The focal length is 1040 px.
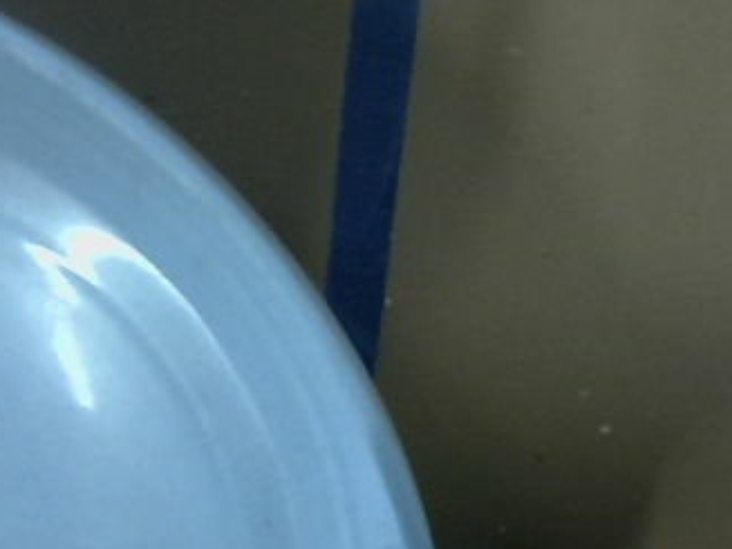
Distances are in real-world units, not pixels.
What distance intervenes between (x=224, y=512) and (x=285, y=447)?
0.021 m

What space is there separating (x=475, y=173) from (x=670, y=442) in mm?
58

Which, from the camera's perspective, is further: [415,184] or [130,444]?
[130,444]

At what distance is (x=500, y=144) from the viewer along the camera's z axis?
0.160 meters

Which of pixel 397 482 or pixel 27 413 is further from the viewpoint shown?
pixel 27 413

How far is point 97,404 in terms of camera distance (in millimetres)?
185

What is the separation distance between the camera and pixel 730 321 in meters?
0.168

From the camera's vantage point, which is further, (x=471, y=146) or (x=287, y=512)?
(x=287, y=512)

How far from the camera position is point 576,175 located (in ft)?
0.527

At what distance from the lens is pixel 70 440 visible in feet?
0.620

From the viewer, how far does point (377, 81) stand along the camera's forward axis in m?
0.157

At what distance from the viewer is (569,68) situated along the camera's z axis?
154mm

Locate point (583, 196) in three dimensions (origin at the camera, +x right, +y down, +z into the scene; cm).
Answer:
(3.4, -1.2, 16.2)

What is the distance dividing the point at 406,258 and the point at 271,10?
0.145 ft

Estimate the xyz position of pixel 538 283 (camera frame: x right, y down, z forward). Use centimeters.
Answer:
(2.8, 0.1, 16.8)

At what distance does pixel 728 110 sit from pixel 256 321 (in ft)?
0.259

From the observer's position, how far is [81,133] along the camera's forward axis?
15.9cm

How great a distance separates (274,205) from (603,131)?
0.172ft

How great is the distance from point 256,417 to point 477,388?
3.8 centimetres

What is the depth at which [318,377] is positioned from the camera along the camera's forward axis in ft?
0.531

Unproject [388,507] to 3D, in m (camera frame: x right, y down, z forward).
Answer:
(0.003, 0.035, 0.157)
